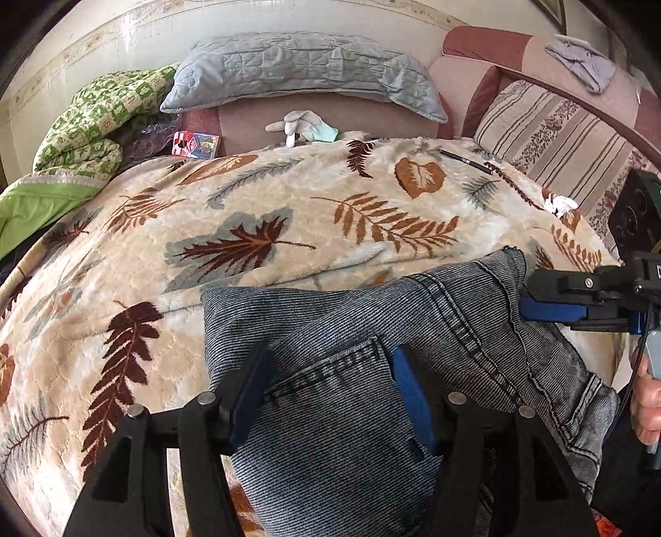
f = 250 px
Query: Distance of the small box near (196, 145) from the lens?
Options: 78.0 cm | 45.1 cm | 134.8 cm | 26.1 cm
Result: 45.1 cm
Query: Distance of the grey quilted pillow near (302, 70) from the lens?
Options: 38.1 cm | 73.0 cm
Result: 38.1 cm
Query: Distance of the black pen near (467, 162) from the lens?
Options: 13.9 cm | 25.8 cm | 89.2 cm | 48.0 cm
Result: 48.0 cm
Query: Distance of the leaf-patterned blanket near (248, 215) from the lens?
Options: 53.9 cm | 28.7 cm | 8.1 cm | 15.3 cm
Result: 28.7 cm
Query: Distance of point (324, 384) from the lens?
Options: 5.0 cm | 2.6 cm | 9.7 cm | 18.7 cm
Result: 9.7 cm
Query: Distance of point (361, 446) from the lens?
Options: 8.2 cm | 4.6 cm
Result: 8.2 cm
